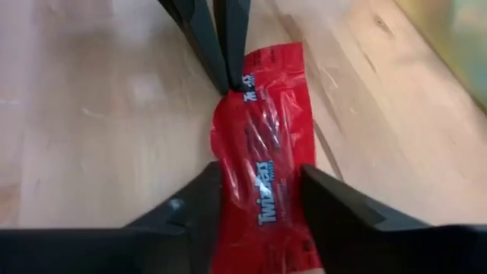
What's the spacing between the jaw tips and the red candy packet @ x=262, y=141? About 1.9 centimeters.
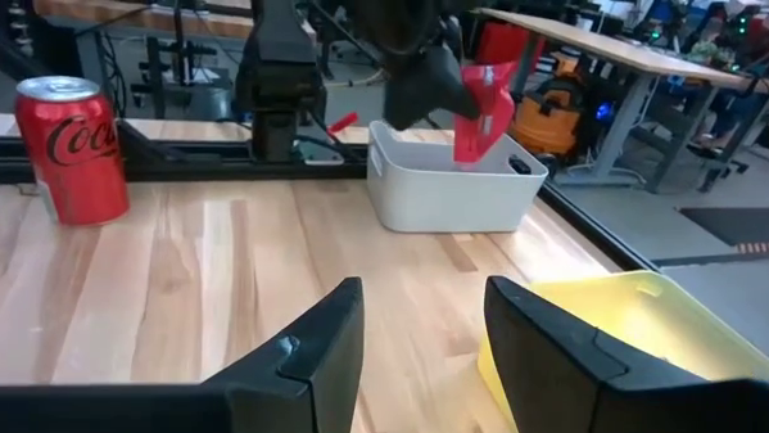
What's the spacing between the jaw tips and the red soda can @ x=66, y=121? About 36.5 centimeters.
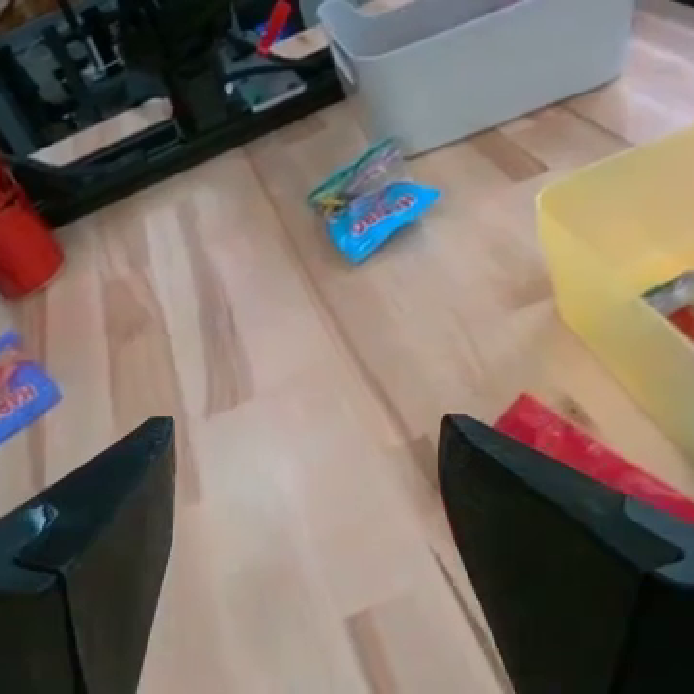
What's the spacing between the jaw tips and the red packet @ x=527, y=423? About 19.1 centimeters.
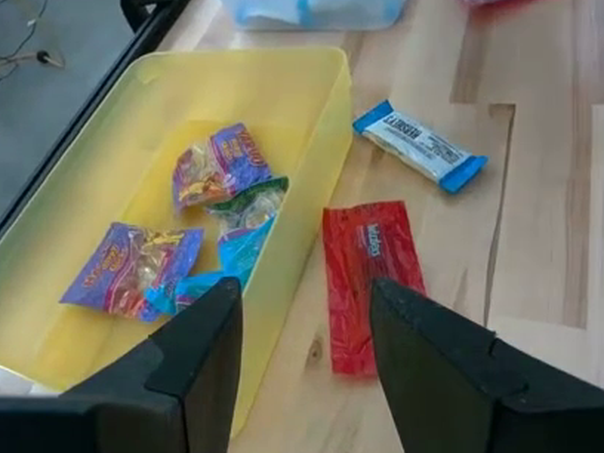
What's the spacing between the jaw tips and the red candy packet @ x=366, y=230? About 19.2 centimeters.
